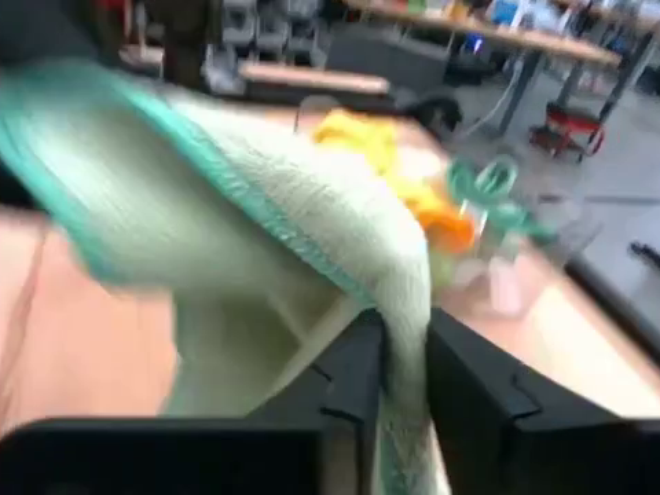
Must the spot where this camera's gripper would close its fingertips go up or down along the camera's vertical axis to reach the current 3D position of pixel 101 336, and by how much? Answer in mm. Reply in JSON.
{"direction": "down", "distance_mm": 40}

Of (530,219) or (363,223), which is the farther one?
(530,219)

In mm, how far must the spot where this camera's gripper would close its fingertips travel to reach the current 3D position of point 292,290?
29

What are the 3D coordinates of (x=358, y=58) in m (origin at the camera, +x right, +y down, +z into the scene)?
(0.131, -0.864, 2.030)

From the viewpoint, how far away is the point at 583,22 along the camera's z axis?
9.864ft

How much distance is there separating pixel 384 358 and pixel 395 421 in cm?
1.4

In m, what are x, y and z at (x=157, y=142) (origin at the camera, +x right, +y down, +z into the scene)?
(-0.043, -0.026, 0.114)

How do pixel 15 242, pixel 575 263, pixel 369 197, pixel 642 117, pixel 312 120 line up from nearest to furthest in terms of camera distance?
1. pixel 369 197
2. pixel 15 242
3. pixel 575 263
4. pixel 312 120
5. pixel 642 117

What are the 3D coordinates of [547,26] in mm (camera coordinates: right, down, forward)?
(1322, -1339, 2610)

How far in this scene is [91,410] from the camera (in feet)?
0.858

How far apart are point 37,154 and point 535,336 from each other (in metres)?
0.392

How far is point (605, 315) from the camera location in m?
0.431

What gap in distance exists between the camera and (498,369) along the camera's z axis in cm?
7.1

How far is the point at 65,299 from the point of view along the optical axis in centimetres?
31.9

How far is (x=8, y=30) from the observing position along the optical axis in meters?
0.122

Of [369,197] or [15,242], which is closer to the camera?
[369,197]

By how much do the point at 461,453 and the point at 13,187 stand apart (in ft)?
0.486

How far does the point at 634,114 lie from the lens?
174.51 inches

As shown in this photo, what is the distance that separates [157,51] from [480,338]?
0.640m

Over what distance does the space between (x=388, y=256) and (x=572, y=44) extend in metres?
3.180

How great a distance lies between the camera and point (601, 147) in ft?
11.295

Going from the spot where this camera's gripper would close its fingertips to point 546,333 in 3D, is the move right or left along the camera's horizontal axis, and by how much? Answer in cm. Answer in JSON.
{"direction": "right", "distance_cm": 18.2}

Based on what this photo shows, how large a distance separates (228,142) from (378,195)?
1.52 inches

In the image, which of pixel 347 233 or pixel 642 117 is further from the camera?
pixel 642 117

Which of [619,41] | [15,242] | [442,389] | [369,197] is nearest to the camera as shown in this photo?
[442,389]

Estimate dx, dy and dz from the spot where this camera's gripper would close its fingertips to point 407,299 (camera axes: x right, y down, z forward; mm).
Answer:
(0, -8, -10)

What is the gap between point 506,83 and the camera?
10.582 feet
